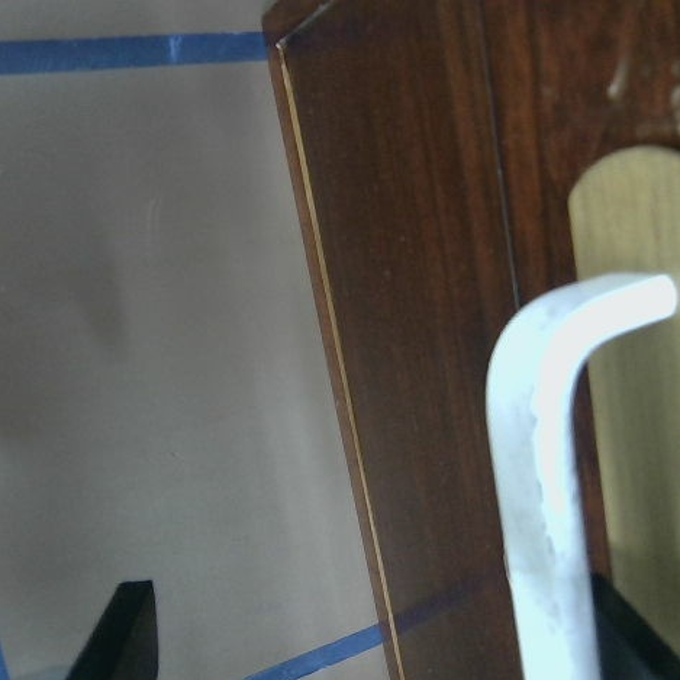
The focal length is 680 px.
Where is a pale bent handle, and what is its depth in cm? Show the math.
Pixel: (548, 437)
Opposite edges: (521, 661), (593, 278)
Size in pixels = √((593 − 521)² + (661 − 278)²) = 390 px
True size ≈ 7.7 cm
Depth = focal length × true size / size in pixels = 680 × 7.7 / 390 = 13.4 cm
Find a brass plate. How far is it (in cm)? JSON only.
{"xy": [670, 479], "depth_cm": 13.0}
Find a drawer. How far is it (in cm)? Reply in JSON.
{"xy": [560, 87], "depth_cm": 13.7}
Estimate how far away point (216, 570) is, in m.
0.27
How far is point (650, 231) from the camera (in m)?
0.12
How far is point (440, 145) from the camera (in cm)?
17.8
